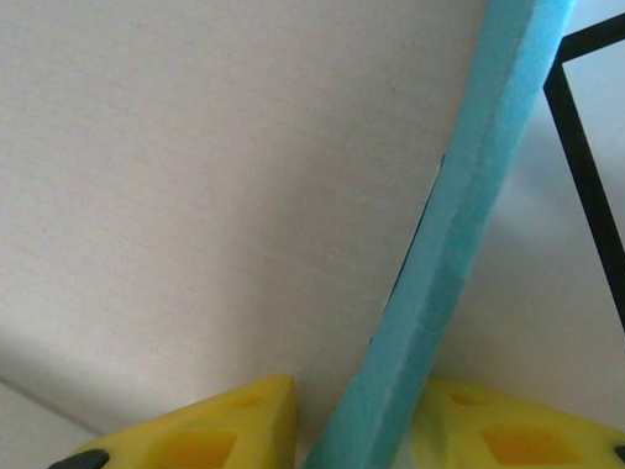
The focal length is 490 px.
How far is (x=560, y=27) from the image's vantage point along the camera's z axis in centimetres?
7.5

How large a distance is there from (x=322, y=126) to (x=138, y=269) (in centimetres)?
4.9

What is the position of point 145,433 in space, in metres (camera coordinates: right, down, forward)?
(-0.024, 0.028, 0.071)

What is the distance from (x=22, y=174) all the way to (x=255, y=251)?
0.057m

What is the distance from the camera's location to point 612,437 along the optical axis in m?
0.063

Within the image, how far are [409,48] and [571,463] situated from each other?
67 mm

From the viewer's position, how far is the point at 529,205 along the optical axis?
0.080 metres

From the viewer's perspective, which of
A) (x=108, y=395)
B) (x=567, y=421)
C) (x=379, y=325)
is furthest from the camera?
(x=108, y=395)

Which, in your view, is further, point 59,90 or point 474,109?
point 59,90

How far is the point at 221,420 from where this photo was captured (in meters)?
0.074

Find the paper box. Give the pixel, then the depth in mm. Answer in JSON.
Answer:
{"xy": [469, 191], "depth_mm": 77}

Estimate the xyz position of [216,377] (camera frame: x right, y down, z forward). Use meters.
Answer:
(-0.020, 0.029, 0.103)

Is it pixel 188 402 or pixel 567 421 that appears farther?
pixel 188 402

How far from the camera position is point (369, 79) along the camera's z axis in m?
0.085

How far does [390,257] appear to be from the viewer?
0.088 metres

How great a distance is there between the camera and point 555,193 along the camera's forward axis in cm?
7.8

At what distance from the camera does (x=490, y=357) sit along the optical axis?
85mm

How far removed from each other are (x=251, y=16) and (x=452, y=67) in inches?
1.51
